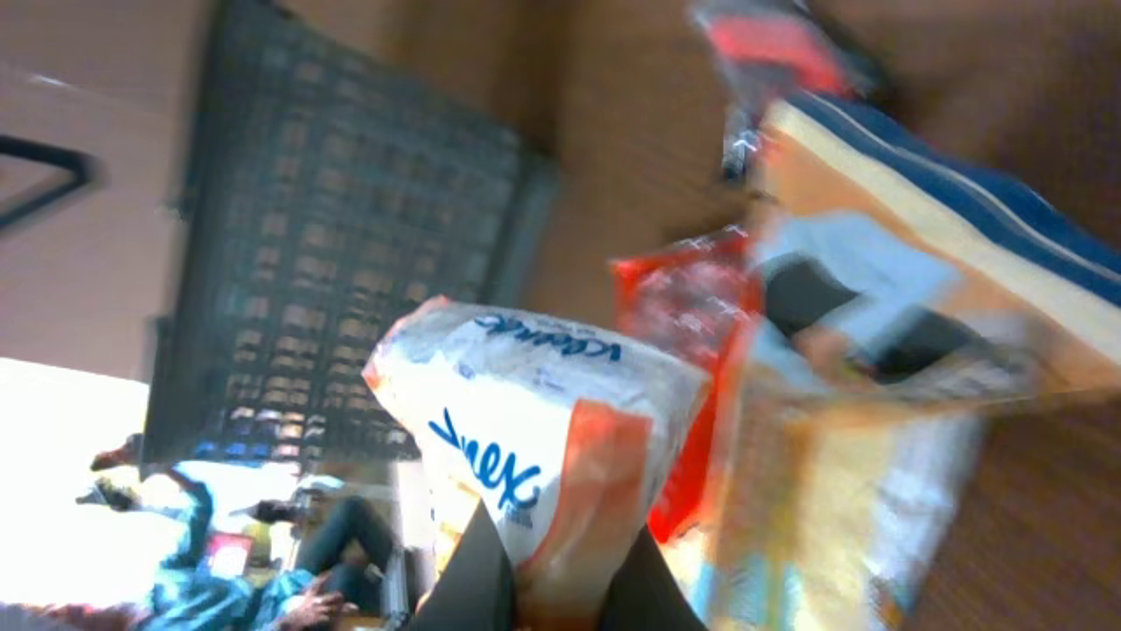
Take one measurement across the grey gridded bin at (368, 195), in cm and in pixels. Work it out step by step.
Physical size ≈ 35.0 cm
Opposite edges: (324, 457), (387, 69)
Apparent size = sqrt((387 - 324)^2 + (457 - 69)^2) = 393 px
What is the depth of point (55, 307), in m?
0.988
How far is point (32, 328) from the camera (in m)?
0.990
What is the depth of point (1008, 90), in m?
0.175
